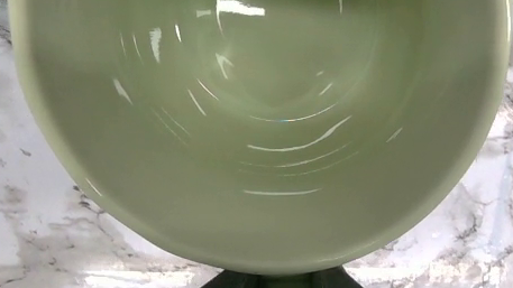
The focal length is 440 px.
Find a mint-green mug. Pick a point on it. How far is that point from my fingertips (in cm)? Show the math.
Where the fingertips would meet: at (290, 248), depth ≈ 14.9 cm
Mint-green mug: at (267, 91), depth ≈ 13.6 cm
Ahead = object depth - fingertip depth = 13.6 - 14.9 = -1.3 cm
Right of the fingertips ≈ -0.7 cm
Down from the fingertips ≈ -5.0 cm
Total distance = √(ahead² + right² + down²) = √((-1.3)² + (-0.7)² + (-5.0)²) = 5.2 cm
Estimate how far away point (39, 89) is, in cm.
7.7
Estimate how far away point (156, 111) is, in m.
0.113
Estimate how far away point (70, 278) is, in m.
0.259
